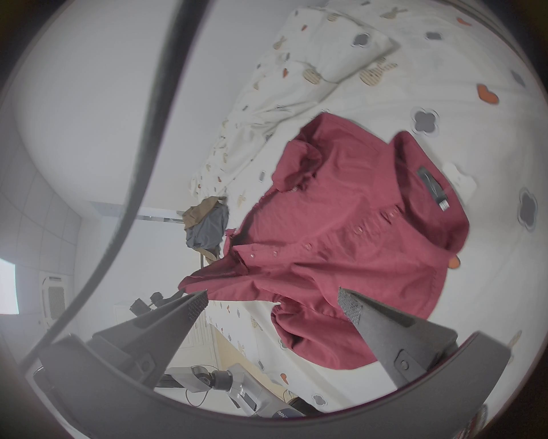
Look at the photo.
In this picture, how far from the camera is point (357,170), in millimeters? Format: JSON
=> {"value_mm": 222}
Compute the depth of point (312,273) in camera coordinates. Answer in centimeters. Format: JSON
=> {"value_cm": 27}
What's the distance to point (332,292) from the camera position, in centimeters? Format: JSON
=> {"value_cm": 24}
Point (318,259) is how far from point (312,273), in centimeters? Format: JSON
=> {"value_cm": 3}
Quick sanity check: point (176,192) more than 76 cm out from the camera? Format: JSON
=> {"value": true}
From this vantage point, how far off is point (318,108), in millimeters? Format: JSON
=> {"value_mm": 311}
